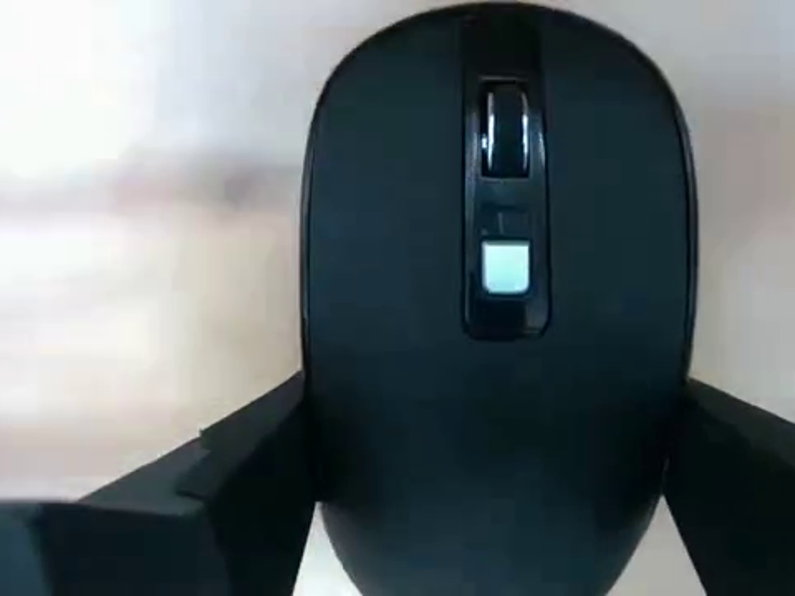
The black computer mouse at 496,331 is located 3 centimeters from the end effector's fingertips.
